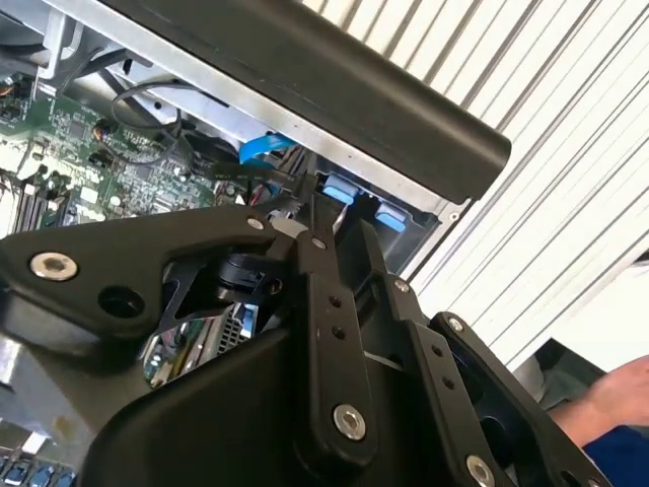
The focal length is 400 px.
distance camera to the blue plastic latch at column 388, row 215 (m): 0.207
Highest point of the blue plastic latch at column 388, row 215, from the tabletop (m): 0.156
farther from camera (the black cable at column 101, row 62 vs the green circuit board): green circuit board
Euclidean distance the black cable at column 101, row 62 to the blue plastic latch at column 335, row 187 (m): 0.142
